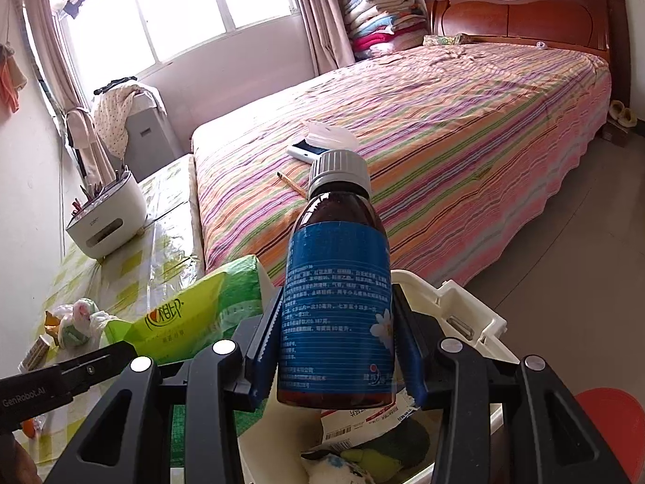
How much is the width of the brown medicine bottle at (336, 362)?
(A) 5.2 centimetres
(B) 2.6 centimetres
(C) 3.7 centimetres
C
At what distance from the camera does the brown medicine bottle at (336, 362) appear?
(A) 13.4 centimetres
(B) 7.9 centimetres
(C) 4.7 centimetres
B
What's the camera's distance to the white bin at (271, 447)?
(A) 80.6 centimetres
(B) 20.0 centimetres
(C) 40.2 centimetres
B
The white bin at (271, 447) to the brown medicine bottle at (336, 362), how far?
(A) 42.0 centimetres
(B) 21.6 centimetres
B
